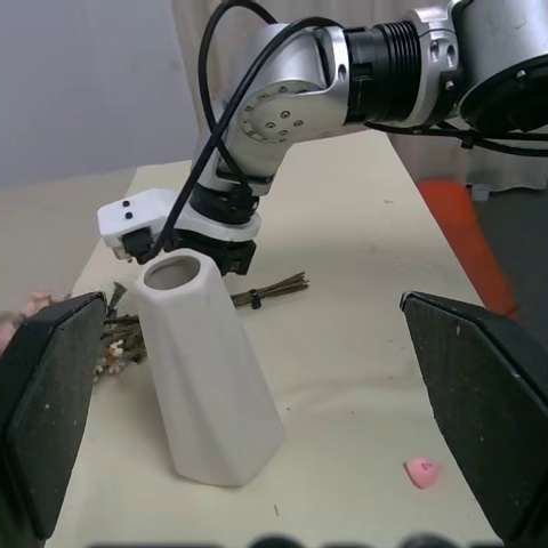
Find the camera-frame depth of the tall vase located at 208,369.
Approximately 25.4 centimeters.
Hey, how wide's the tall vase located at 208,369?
Approximately 6.4 centimeters.
